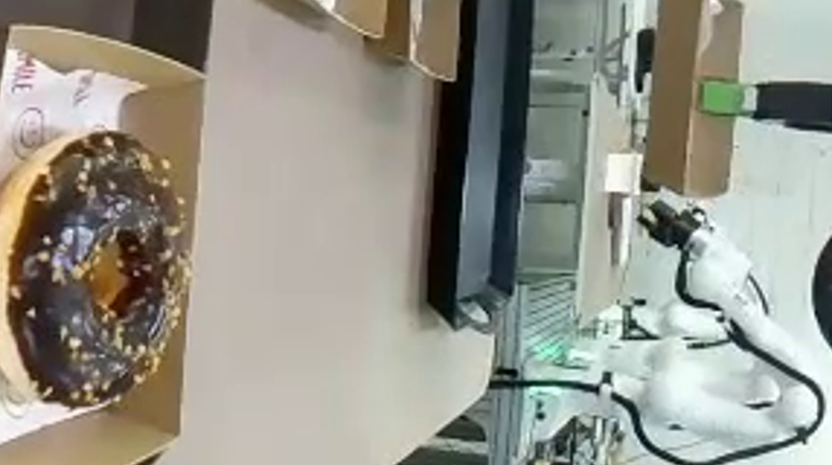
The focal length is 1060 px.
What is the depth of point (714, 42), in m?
0.652
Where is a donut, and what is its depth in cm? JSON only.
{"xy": [85, 257], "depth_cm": 32.8}
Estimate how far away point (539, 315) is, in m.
2.793
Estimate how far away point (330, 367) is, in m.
0.659
